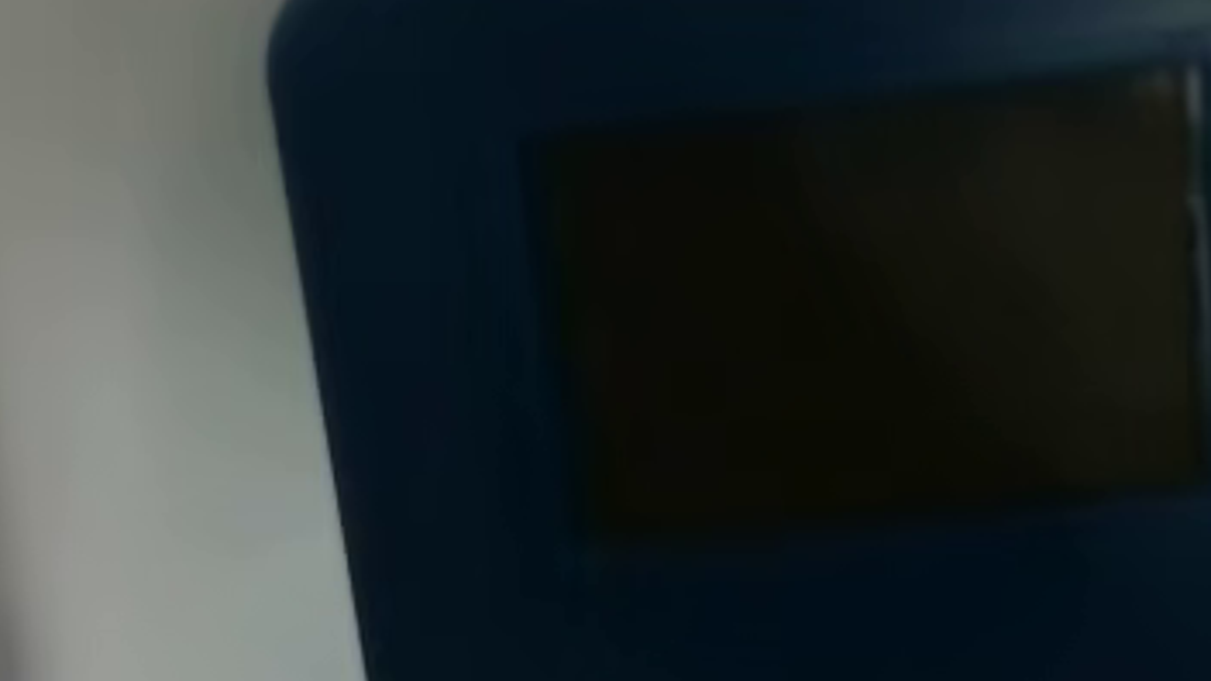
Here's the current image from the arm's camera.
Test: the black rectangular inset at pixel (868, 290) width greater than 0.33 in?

yes

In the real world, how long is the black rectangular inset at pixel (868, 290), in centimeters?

Looks like 3.0 cm.

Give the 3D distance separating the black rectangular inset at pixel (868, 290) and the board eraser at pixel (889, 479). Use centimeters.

approx 0.9 cm

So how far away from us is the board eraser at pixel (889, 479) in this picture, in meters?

Roughly 0.097 m from the viewpoint.

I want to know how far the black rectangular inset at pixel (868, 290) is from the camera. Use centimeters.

I'd say 9.5 cm.

